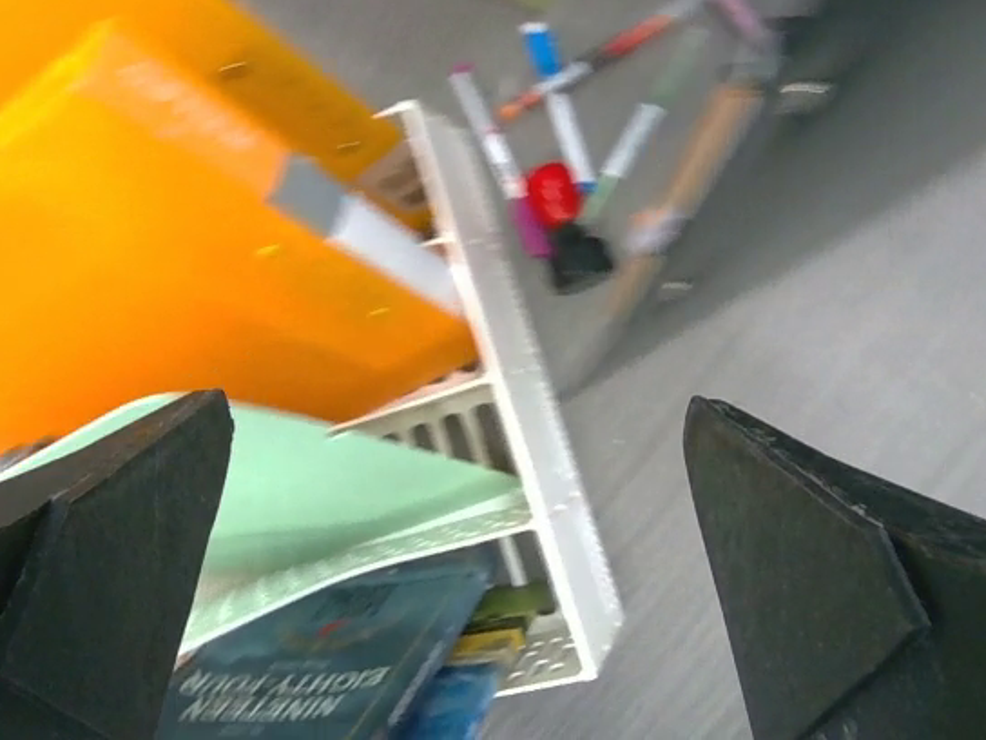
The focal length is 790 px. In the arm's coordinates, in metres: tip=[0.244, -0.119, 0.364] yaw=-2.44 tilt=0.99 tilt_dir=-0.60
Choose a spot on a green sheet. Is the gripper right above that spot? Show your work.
Green sheet: at (334, 505)
Going straight down, the gripper lands at: (674, 372)
Offset right in the picture ≈ -0.150 m
Offset up in the picture ≈ -0.066 m
Picture right, in the arm's axes = (cos(yaw), sin(yaw)) = (cos(-2.44), sin(-2.44)) = (-0.764, -0.645)
Picture up, in the arm's axes = (-sin(yaw), cos(yaw)) = (0.645, -0.764)
Move = offset right * picture right + offset up * picture up = -0.150 * (-0.764, -0.645) + (-0.066) * (0.645, -0.764) = (0.072, 0.147) m
Goal = tip + move = (0.244, -0.119) + (0.072, 0.147) = (0.316, 0.028) m
Length of the move = sqrt(0.072^2 + 0.147^2) = 0.164 m
Lined up (within 0.02 m)? 0.164 >= 0.02, so no
